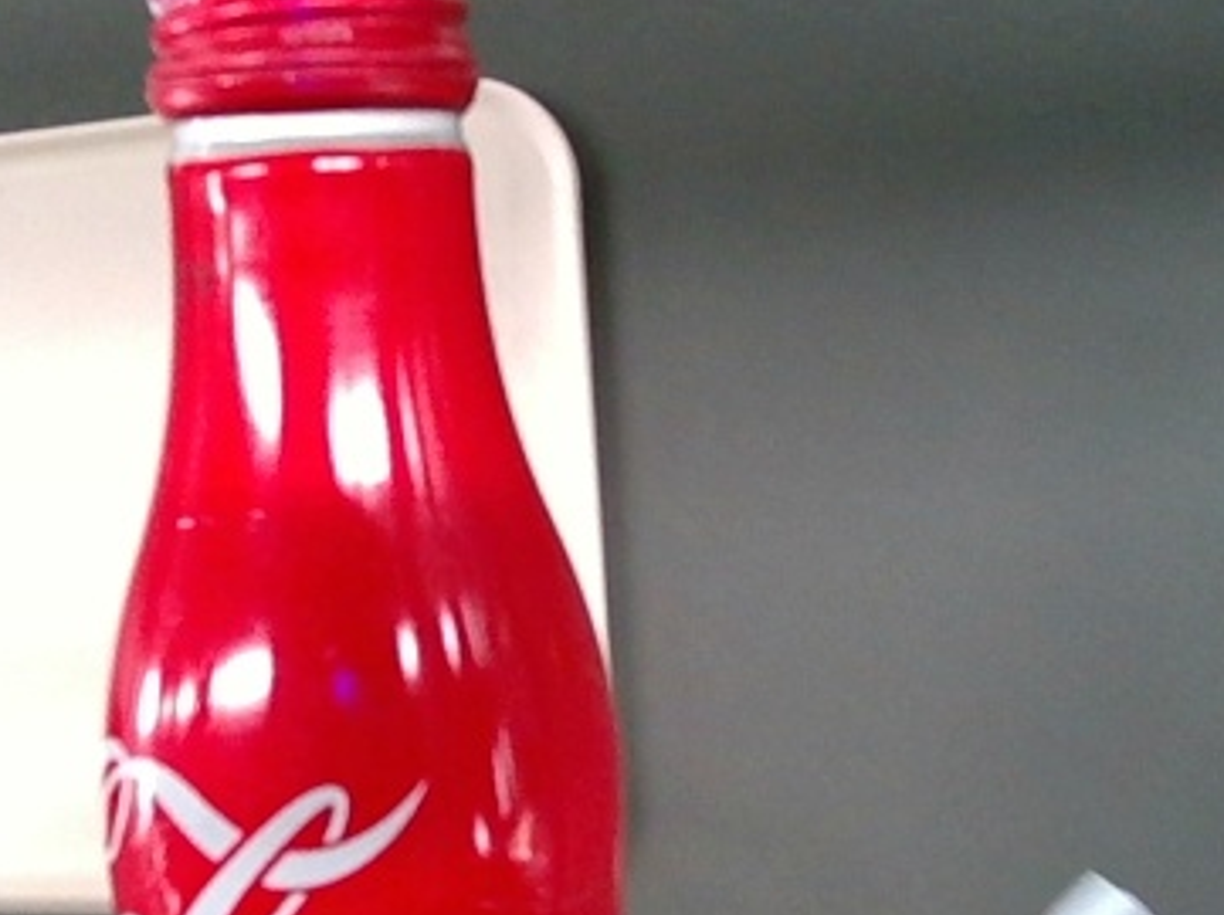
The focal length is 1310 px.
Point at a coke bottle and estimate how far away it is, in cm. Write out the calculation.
Location: (364, 848)
Opposite edges: (123, 626), (588, 626)
Span in pixels = 588 - 123 = 465 px
Physical span ≈ 4.2 cm
Distance = focal length * physical span / span in pixels = 1310 * 4.2 / 465 = 11.8 cm
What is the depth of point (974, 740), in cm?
39.9
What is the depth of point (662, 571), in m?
0.41
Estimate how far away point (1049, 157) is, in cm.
37.4
